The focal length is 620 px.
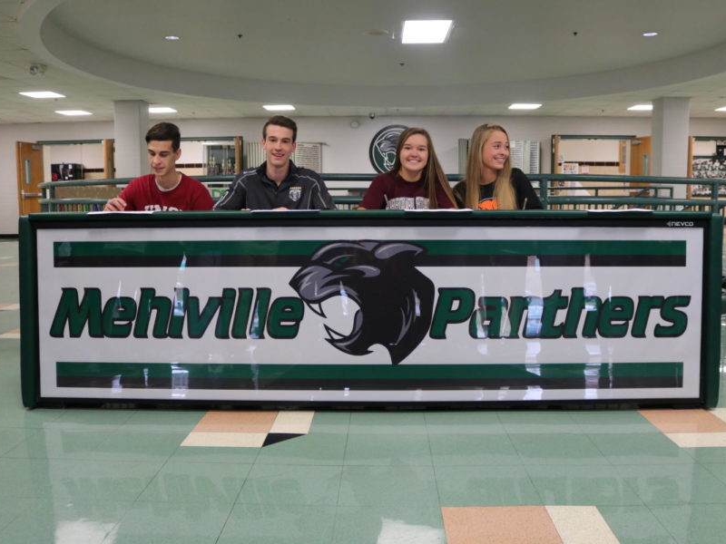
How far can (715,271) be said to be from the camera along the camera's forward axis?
9.27ft

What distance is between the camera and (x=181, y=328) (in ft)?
9.31

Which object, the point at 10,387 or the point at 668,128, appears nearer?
the point at 10,387

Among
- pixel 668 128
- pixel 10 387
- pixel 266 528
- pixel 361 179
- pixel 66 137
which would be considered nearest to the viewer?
pixel 266 528

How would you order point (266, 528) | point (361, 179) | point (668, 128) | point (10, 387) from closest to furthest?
point (266, 528), point (10, 387), point (361, 179), point (668, 128)

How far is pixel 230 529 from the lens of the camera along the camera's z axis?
181cm

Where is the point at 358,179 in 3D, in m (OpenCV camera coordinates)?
(-0.04, -0.83, 5.48)

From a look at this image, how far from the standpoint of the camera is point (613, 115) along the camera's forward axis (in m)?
16.2

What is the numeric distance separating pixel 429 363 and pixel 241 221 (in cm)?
107

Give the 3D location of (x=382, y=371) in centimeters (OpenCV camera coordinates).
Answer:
(9, 45, 280)

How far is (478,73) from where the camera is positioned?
40.3 feet

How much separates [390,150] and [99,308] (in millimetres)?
13642

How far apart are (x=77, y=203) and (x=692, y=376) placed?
4.93m

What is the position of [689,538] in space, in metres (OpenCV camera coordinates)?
(0.92, 0.75, 1.74)

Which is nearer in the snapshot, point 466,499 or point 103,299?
point 466,499

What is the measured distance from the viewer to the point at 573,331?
110 inches

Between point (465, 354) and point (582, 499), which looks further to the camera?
point (465, 354)

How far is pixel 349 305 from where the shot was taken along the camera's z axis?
9.19ft

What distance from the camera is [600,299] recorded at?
2.81 metres

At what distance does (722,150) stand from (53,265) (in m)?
19.3

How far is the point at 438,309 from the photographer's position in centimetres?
279

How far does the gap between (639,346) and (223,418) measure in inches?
75.2

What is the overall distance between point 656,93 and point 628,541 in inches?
500
